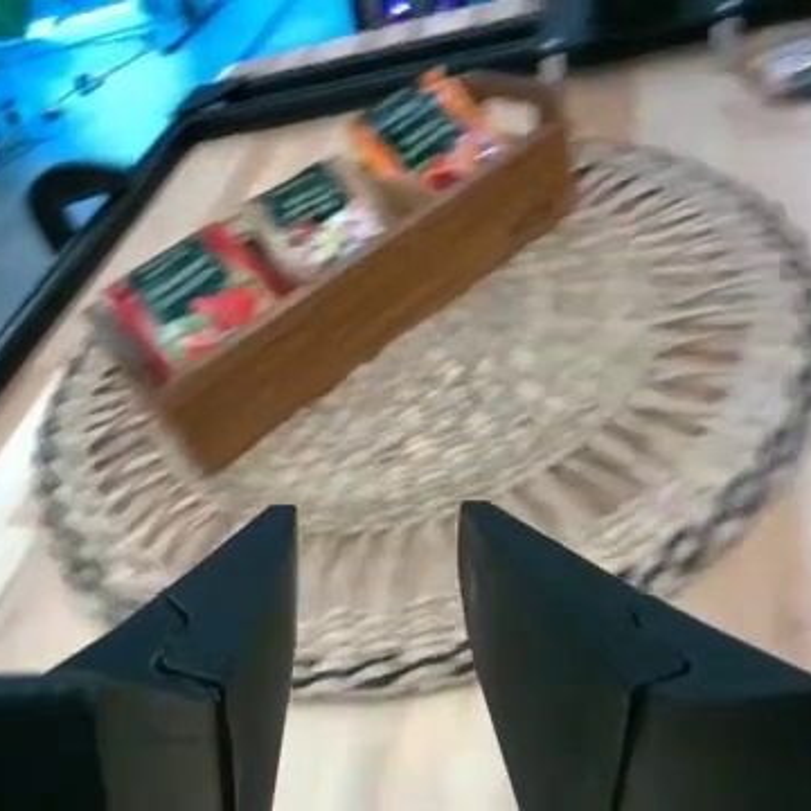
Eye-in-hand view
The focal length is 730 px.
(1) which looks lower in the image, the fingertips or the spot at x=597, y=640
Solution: the spot at x=597, y=640
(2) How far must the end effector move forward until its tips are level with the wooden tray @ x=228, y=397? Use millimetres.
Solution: 198 millimetres
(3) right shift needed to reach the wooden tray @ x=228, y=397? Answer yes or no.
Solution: no
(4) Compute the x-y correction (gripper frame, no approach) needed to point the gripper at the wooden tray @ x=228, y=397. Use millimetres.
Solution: left by 48 millimetres, down by 45 millimetres
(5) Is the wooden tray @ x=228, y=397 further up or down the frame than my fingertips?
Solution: up
